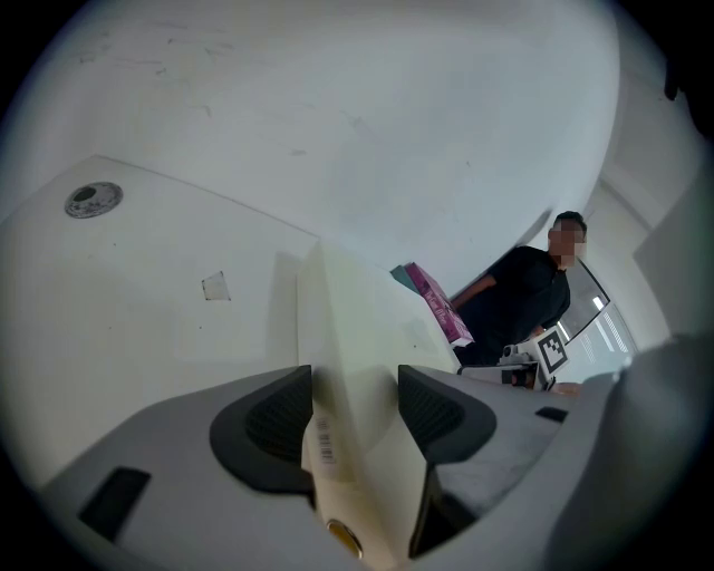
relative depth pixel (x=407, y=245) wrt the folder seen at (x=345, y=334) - 299 mm
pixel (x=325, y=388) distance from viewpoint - 93 mm
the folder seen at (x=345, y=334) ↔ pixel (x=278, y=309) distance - 92 mm
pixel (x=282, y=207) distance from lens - 236 mm
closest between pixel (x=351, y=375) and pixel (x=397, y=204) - pixel (x=351, y=375)
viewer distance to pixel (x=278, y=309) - 161 mm
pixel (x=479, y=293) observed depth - 766 mm
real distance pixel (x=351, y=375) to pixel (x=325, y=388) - 20 mm
